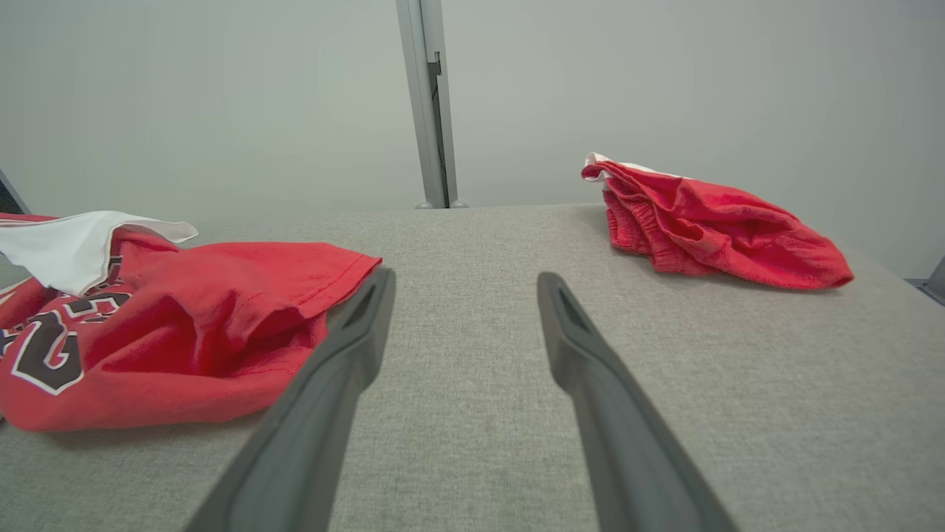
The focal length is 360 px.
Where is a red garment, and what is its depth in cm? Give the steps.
Location: (700, 226)
Endpoints: (706, 273), (726, 186)
Apparent size = √((726 - 706)² + (273 - 186)²) = 89 px
Physical size ≈ 6.3 cm
Distance = focal length × physical size / apparent size = 360 × 6.3 / 89 = 25.5 cm
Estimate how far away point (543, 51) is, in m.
0.539
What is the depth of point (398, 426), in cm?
17.6
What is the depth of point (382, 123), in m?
0.619
